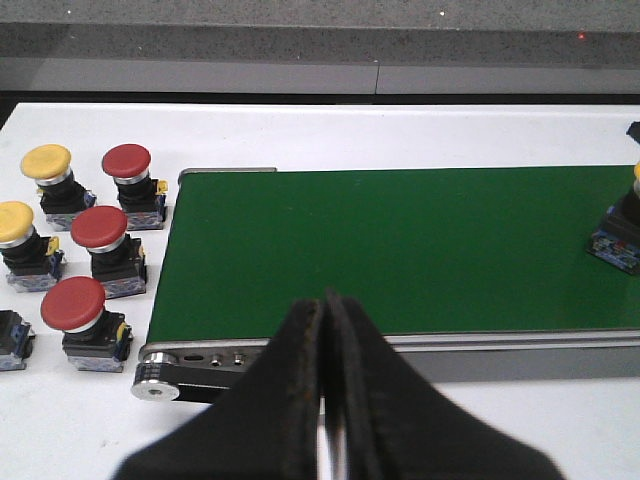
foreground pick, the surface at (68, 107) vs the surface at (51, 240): The surface at (51, 240).
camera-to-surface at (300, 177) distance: 16 inches.
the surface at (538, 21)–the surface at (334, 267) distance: 14 inches.
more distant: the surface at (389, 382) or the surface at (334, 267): The surface at (334, 267).
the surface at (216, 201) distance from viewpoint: 15 inches.
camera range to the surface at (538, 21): 20 inches.
